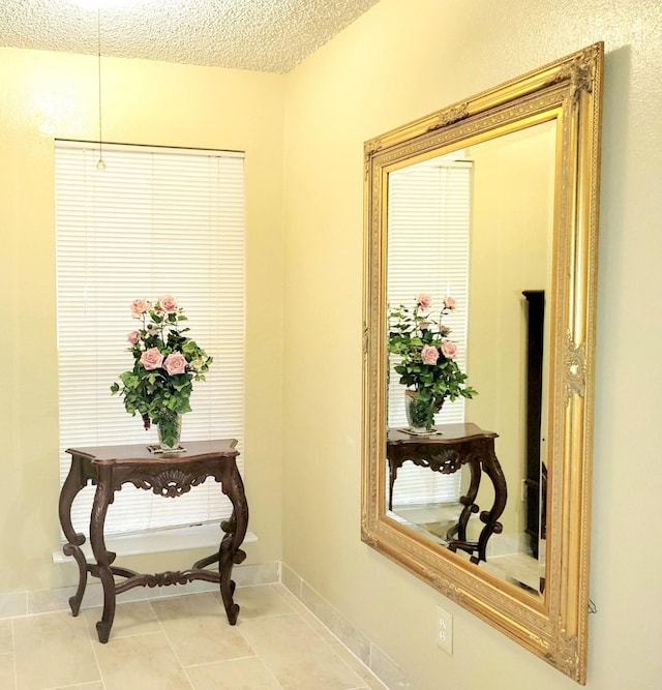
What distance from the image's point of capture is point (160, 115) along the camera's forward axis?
379cm

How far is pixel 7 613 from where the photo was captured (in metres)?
3.62

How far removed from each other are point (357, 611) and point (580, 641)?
1.40 meters

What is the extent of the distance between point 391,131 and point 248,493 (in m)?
1.99

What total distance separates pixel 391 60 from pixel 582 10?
1.04 metres

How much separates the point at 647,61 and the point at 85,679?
2739 mm

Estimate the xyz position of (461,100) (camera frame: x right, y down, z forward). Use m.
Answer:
(0.40, -0.75, 2.49)

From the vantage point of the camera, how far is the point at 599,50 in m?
1.91

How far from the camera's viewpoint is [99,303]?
3773 millimetres

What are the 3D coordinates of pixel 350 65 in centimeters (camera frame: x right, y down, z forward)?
(8, -113, 327)

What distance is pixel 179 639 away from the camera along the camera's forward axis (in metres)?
3.35

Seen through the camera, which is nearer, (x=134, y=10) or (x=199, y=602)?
(x=134, y=10)

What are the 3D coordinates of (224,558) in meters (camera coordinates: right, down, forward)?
(-0.47, 0.95, 3.59)

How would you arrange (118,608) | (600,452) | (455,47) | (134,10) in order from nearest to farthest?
(600,452)
(455,47)
(134,10)
(118,608)

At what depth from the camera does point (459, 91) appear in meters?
2.53

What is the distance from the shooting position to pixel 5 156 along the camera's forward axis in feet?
11.7

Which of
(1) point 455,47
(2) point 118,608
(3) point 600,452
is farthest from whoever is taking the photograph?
(2) point 118,608

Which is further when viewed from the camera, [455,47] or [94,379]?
[94,379]

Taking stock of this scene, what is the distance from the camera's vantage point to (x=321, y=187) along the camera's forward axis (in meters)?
3.55

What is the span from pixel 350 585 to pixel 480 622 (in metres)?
0.97

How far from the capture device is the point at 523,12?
87.7 inches

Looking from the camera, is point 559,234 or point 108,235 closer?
point 559,234

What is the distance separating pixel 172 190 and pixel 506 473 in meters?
2.30
